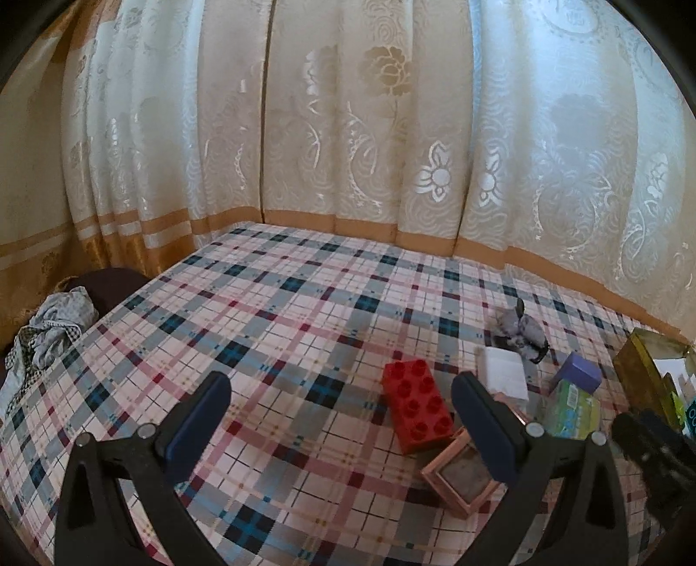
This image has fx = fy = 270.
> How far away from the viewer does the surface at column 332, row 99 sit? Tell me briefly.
About 28.8 centimetres.
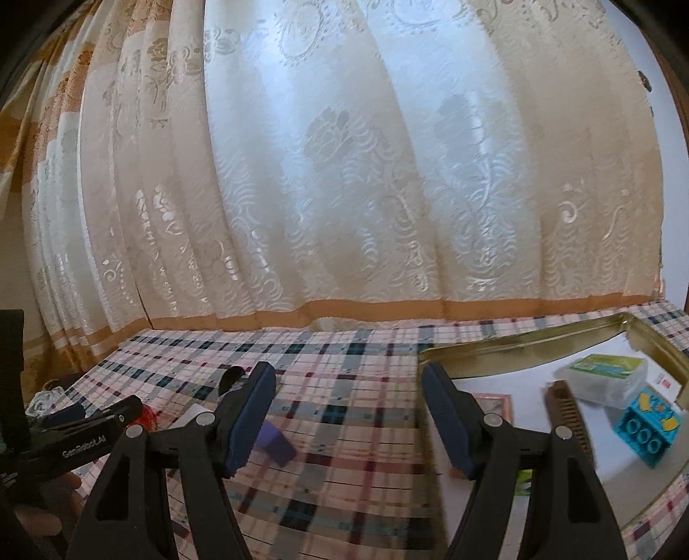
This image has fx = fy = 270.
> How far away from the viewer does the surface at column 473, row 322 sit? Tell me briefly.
About 33.7 centimetres.
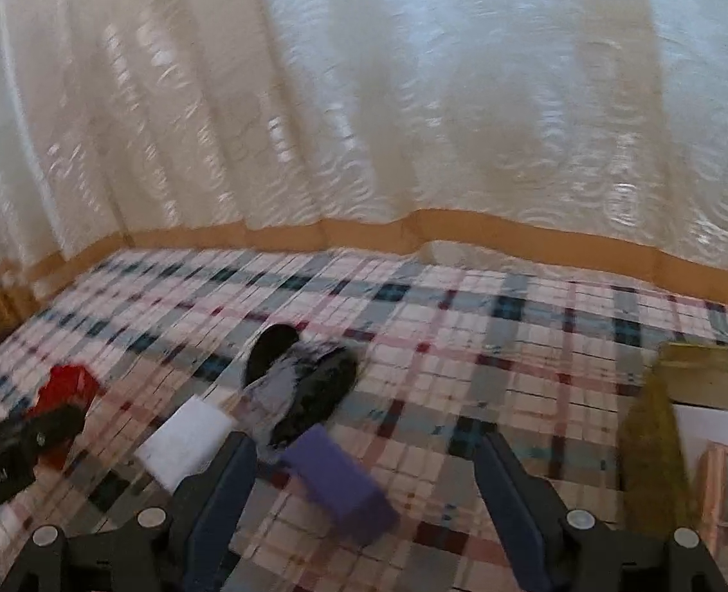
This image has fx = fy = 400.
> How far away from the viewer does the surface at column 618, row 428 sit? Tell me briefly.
About 16.1 centimetres.
